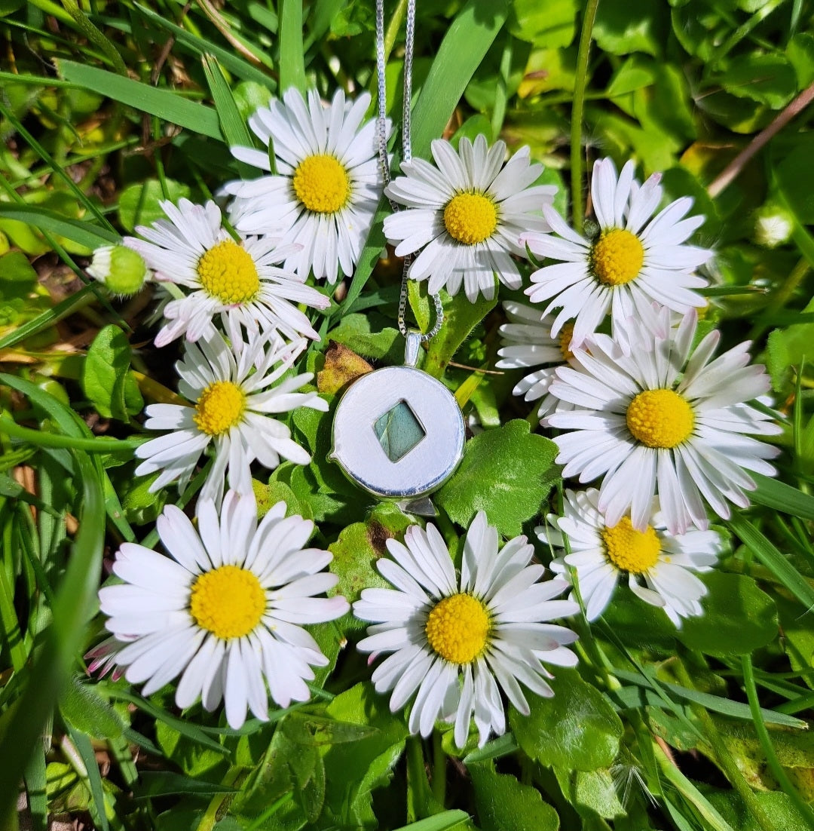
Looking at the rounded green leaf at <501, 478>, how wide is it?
1.1 cm
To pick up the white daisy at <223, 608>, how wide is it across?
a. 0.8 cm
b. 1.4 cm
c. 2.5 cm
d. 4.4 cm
c
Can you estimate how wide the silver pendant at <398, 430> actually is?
1.5 cm
